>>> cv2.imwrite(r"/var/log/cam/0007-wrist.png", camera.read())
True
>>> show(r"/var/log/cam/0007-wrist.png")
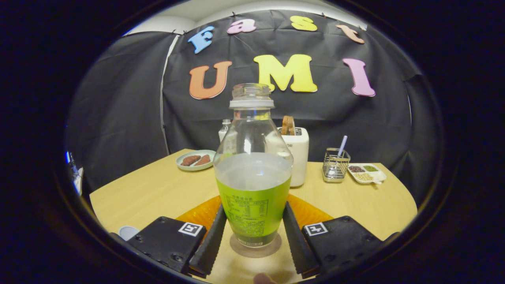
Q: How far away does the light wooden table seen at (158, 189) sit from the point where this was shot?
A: 30.0 centimetres
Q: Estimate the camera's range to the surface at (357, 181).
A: 31.3 centimetres
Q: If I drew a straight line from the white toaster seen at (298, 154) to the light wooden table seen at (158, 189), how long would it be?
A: 46.0 centimetres
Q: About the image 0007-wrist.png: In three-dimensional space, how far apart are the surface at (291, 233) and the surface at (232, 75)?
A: 78.4 centimetres
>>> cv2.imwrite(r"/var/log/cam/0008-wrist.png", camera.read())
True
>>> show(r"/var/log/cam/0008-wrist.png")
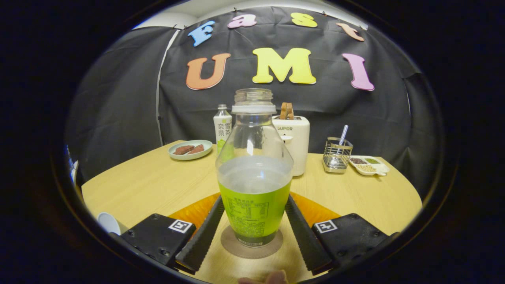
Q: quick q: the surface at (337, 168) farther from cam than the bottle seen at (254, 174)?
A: yes
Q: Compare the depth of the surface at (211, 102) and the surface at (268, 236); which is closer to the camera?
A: the surface at (268, 236)
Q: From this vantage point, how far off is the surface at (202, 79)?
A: 62.7 centimetres
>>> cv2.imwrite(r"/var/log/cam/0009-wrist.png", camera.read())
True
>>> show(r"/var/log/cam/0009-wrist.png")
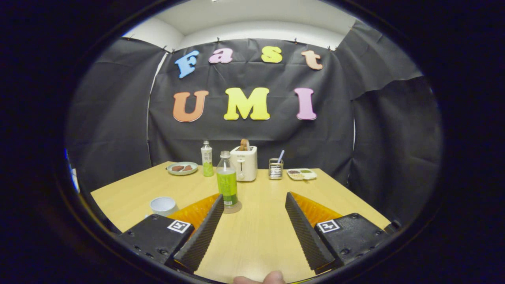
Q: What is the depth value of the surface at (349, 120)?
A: 77.5 centimetres
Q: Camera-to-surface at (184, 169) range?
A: 62.3 centimetres
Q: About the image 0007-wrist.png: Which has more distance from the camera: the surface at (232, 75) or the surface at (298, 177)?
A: the surface at (232, 75)
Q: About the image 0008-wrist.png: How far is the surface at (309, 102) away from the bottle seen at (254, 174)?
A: 58.6 centimetres
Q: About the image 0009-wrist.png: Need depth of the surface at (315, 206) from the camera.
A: 10.1 centimetres
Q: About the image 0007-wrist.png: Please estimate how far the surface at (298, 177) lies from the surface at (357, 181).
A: 23.5 centimetres
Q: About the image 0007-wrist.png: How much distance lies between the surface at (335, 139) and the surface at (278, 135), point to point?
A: 61.5 centimetres
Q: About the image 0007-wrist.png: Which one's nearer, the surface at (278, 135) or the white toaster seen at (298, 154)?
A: the surface at (278, 135)
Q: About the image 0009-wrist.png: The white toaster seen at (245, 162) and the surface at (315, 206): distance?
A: 50.0 centimetres
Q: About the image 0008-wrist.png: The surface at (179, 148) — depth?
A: 48.7 centimetres
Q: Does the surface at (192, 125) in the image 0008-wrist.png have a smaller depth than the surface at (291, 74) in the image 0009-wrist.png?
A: yes
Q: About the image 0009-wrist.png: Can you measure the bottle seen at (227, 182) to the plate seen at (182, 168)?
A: 46.8 centimetres
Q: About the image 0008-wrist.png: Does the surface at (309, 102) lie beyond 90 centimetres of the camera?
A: no
